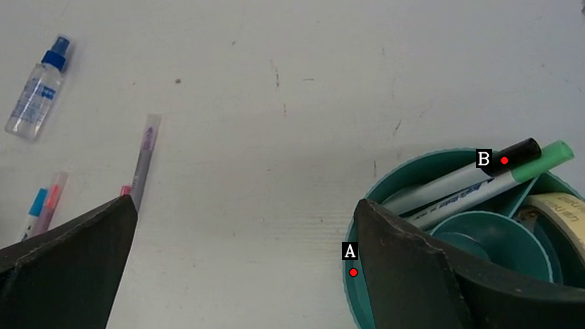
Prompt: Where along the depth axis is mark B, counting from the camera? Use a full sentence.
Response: By my estimate, mark B is 0.23 m from the camera.

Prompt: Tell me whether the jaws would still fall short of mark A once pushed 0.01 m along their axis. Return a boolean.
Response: true

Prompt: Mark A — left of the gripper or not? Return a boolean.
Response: false

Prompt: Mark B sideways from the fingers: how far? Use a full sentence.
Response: With respect to the gripper tips, the lateral displacement of mark B is 0.15 m right.

